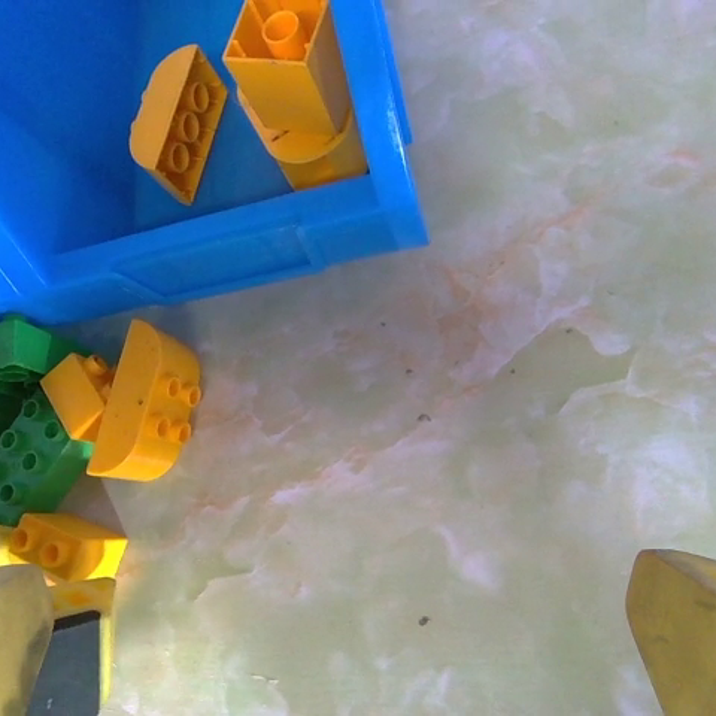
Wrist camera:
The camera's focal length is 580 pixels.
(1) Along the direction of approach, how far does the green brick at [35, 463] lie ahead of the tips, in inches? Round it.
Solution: 5 inches.
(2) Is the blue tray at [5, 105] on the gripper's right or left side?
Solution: Left.
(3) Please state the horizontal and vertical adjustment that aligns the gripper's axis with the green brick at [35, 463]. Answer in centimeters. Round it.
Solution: Left 12 centimeters and down 7 centimeters.
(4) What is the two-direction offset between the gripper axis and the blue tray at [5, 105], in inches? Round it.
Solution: Left 5 inches and up 3 inches.
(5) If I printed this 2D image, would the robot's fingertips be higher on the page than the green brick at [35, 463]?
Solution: No.
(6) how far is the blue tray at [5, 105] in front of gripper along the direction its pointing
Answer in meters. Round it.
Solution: 0.16 meters.
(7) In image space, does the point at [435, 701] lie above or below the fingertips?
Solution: Below.
